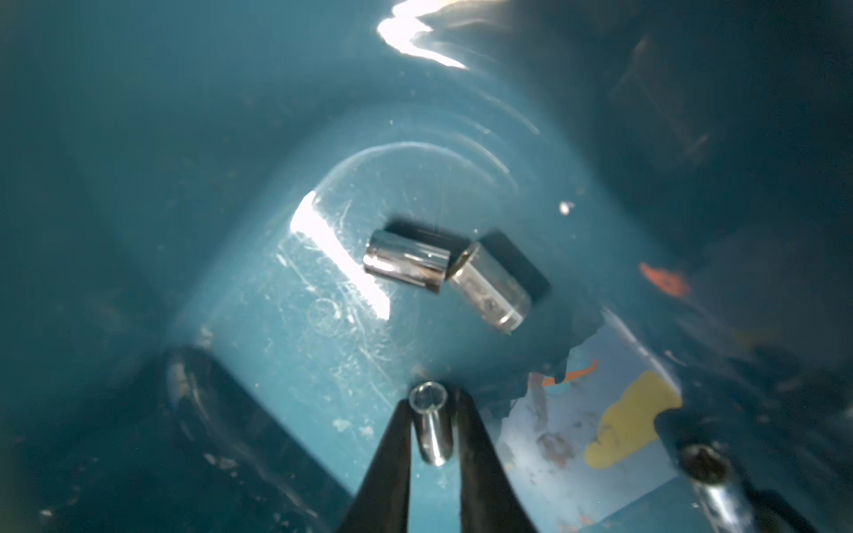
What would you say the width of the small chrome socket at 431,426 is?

approximately 11 millimetres

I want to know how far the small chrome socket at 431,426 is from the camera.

approximately 88 millimetres

